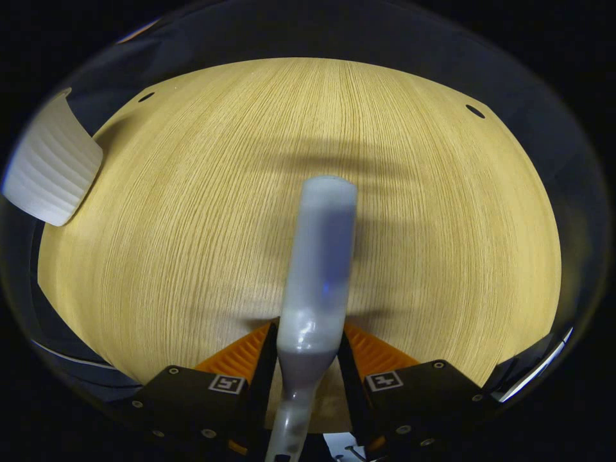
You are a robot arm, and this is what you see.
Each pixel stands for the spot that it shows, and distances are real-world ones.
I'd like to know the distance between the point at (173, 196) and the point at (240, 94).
roughly 8.2 in

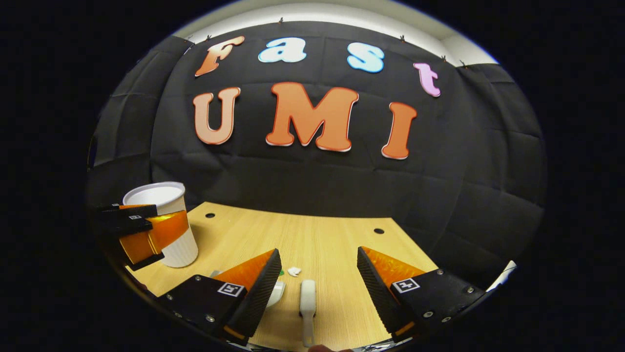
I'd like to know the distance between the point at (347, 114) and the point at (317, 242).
roughly 18.5 in

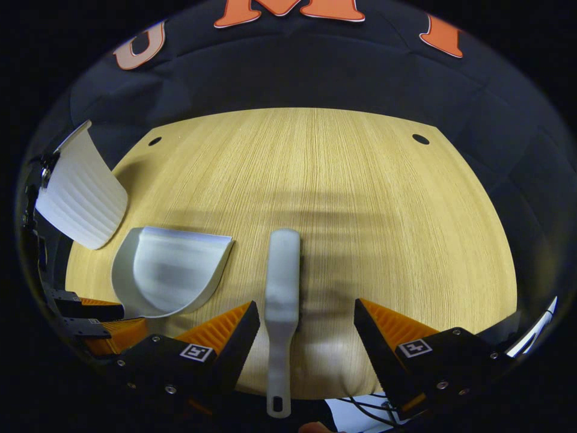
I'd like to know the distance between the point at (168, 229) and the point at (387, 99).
roughly 25.6 in

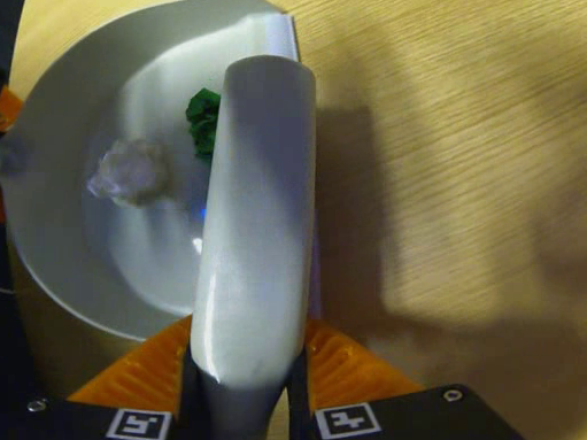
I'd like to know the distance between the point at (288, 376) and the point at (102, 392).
roughly 2.2 in

